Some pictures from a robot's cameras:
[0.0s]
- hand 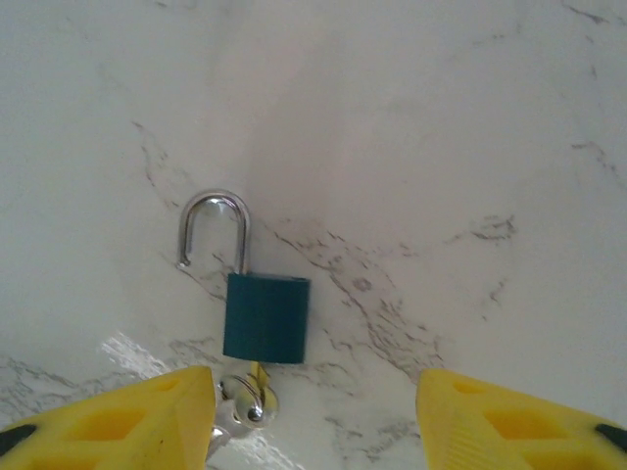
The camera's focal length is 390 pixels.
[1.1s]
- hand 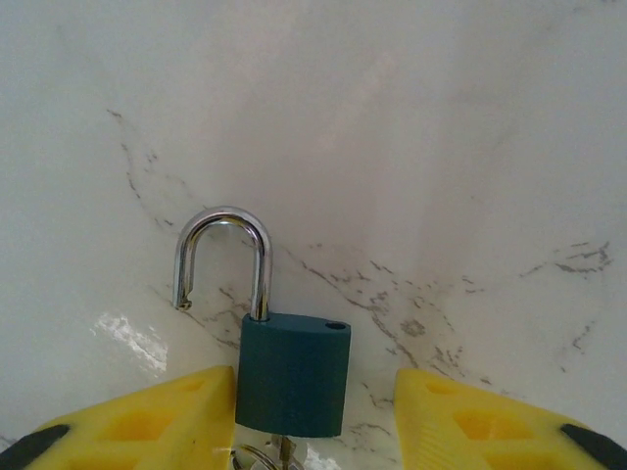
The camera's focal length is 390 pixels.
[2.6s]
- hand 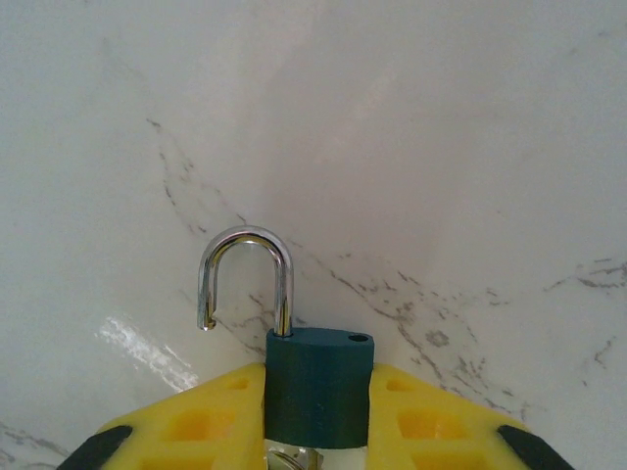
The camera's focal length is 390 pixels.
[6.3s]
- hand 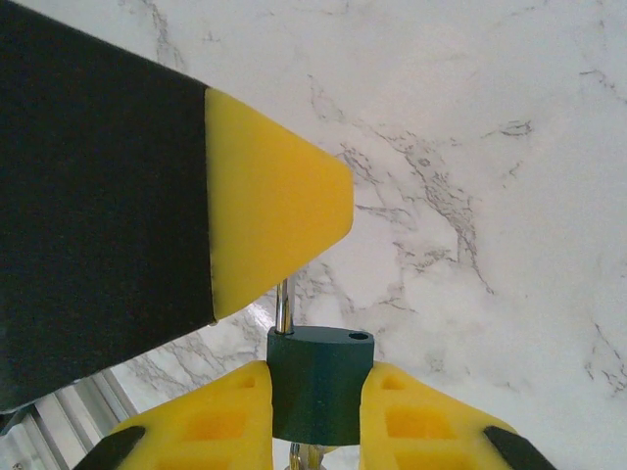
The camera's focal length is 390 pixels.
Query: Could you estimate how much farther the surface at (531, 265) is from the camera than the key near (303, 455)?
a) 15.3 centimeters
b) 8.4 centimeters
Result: b
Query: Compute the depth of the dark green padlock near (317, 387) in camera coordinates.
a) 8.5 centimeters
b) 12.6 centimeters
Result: a
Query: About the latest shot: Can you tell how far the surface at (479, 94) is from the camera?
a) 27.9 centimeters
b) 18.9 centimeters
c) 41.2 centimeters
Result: b
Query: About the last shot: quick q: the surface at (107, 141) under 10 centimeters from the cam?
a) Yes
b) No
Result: a
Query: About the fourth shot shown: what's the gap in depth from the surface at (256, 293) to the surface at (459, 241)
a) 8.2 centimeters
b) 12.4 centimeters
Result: b
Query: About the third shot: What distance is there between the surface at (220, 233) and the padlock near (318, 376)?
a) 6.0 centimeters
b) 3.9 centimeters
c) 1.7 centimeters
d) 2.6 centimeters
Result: b
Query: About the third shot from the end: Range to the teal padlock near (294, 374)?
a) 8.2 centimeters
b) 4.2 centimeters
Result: a
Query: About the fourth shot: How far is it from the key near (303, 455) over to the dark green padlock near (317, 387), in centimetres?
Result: 2.1 centimeters.
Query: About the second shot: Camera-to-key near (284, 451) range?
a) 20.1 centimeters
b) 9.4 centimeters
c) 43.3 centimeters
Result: b
